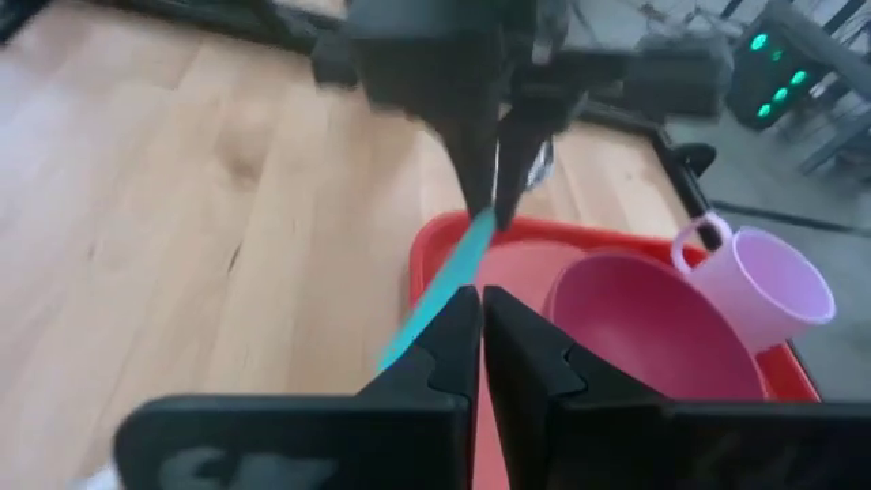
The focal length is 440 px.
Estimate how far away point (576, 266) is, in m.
0.301
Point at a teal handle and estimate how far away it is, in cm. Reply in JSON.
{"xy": [470, 253], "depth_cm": 22.2}
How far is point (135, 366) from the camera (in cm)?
25.6
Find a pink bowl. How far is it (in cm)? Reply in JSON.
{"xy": [621, 301], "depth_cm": 33.2}
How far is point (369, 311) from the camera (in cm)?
32.5
